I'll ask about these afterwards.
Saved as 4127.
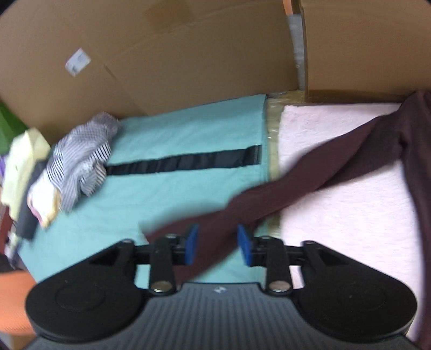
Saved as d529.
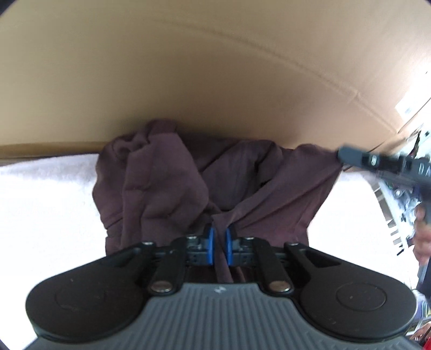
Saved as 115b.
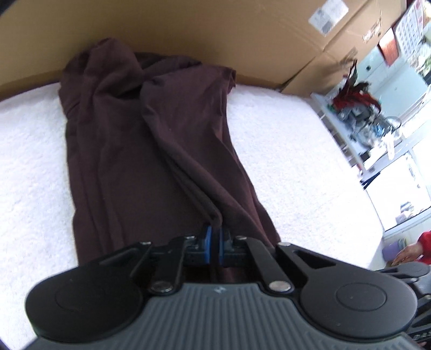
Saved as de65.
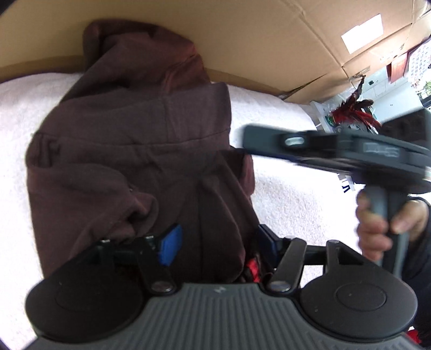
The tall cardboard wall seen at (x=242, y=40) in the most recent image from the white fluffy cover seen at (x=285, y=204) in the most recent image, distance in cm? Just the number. 22.8
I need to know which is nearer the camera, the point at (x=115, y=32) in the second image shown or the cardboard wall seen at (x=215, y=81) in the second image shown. point at (x=115, y=32) in the second image shown
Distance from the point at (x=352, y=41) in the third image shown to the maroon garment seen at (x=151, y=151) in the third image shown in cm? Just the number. 51.3
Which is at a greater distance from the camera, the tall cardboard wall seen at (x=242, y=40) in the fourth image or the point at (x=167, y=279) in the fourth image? tall cardboard wall seen at (x=242, y=40) in the fourth image
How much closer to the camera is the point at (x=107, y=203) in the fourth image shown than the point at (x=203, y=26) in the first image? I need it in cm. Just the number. 11.3
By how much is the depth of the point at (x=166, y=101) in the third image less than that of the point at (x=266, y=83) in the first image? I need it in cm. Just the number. 12.5
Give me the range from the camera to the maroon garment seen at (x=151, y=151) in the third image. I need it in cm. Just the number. 17.9
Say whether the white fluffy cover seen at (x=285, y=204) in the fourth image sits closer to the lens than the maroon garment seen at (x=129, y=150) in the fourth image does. Nope.
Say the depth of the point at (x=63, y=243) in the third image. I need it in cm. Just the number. 12.3
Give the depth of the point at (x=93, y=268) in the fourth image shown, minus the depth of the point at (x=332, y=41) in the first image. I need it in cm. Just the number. -12.5
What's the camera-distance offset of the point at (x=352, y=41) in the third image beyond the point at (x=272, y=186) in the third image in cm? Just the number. 5.9
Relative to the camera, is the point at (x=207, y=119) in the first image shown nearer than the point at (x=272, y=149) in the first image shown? Nope.
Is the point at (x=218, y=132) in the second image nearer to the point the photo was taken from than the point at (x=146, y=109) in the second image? Nope.
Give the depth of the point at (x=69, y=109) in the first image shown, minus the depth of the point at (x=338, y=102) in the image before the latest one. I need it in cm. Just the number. -9.5
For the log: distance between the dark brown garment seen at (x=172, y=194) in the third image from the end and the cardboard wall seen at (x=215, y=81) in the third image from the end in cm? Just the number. 9.3
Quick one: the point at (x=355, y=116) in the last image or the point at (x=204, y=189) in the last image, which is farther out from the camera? point at (x=355, y=116) in the last image
